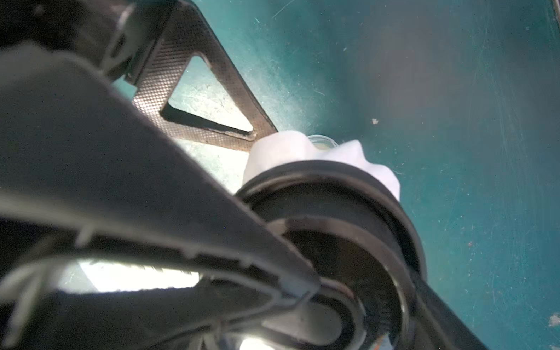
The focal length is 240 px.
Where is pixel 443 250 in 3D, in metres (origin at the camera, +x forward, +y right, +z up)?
(0.257, 0.183, -0.078)

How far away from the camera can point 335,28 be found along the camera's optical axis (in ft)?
0.729

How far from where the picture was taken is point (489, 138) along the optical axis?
223mm

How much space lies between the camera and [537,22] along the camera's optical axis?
19.3 centimetres

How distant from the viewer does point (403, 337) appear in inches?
3.24

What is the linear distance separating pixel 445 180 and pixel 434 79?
9.9cm

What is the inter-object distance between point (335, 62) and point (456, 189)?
0.586 feet

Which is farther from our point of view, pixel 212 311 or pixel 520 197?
pixel 520 197

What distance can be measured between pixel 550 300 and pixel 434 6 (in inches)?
12.78

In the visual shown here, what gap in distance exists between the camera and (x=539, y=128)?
8.39 inches

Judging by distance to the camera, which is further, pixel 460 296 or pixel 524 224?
pixel 460 296

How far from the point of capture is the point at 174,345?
0.075 metres

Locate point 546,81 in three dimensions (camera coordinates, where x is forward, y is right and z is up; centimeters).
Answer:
(20.3, 25.9, 8.4)

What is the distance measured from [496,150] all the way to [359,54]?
0.169 m

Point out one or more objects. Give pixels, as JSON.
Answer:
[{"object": "black lid", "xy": [329, 205]}, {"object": "leak-proof paper", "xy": [284, 154]}]

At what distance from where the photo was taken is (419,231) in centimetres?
25.6

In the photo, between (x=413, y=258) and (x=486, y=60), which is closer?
(x=413, y=258)

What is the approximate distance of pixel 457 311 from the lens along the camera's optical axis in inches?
10.67
